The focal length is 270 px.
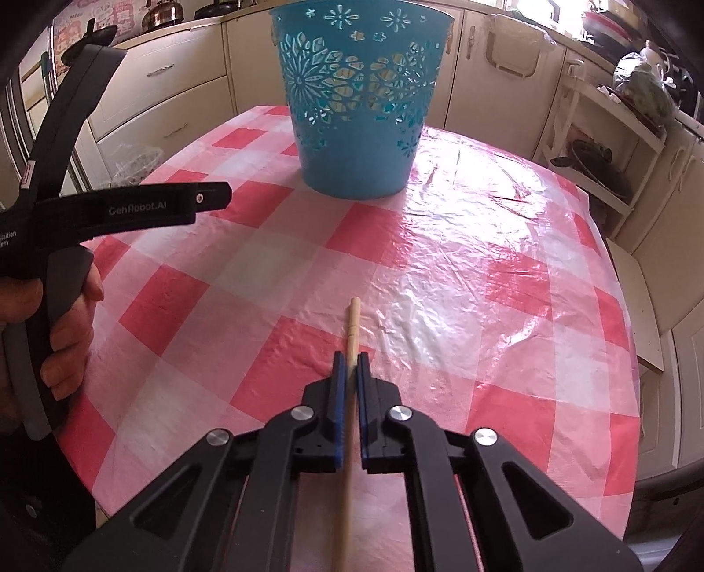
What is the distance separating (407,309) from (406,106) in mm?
136

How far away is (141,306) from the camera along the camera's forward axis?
0.144m

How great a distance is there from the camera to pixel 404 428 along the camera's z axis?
72mm

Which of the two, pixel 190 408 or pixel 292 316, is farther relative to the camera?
pixel 292 316

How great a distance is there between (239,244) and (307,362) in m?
0.102

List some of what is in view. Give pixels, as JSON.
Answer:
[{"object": "white open trolley rack", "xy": [603, 145]}]

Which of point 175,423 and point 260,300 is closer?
point 175,423

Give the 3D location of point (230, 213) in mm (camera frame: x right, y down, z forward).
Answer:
(-100, -66, 200)

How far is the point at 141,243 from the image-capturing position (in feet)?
0.584

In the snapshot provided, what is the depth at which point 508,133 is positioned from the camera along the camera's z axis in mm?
756

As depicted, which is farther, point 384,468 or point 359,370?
point 359,370

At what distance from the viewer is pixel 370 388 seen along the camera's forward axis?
0.300 ft

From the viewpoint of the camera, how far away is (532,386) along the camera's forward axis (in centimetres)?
12.0

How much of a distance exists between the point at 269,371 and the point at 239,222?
123 mm

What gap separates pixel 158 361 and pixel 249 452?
10.2cm

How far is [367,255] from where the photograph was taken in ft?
0.578

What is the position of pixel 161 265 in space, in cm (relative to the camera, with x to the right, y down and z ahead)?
(-14.4, -2.2, 16.6)

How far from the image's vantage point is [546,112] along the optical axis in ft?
1.988
